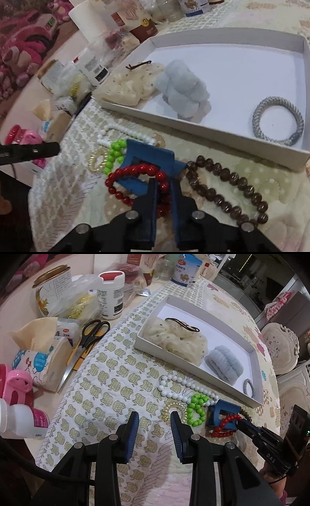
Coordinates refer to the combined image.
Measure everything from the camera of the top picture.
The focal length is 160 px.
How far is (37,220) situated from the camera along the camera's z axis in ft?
0.714

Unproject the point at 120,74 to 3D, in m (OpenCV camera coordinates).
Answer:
(-0.065, -0.098, 0.288)

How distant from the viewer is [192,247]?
0.060 meters

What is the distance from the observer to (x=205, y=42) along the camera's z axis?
0.277 metres

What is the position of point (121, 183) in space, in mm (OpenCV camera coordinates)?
(-32, 54, 142)

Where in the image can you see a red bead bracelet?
(140,173)

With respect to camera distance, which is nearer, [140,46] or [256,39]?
[256,39]

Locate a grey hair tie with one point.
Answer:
(276, 124)

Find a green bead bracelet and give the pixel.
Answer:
(115, 153)

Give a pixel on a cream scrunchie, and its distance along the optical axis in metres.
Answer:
[129,86], 0.234 metres

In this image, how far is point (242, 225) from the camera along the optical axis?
5.9cm

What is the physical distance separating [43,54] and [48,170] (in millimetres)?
351

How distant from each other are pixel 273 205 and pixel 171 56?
297 mm

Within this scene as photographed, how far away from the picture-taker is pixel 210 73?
0.699ft

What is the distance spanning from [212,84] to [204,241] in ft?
0.616

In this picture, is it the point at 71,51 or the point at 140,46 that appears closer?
the point at 140,46

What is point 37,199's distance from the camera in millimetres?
256

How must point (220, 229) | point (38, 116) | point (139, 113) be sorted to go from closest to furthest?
1. point (220, 229)
2. point (139, 113)
3. point (38, 116)

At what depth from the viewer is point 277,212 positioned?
84mm

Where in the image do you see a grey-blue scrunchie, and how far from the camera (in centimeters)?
(183, 89), 15.4 centimeters

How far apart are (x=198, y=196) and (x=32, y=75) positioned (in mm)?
525

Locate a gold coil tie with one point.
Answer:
(97,162)

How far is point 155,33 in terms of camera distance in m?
0.475
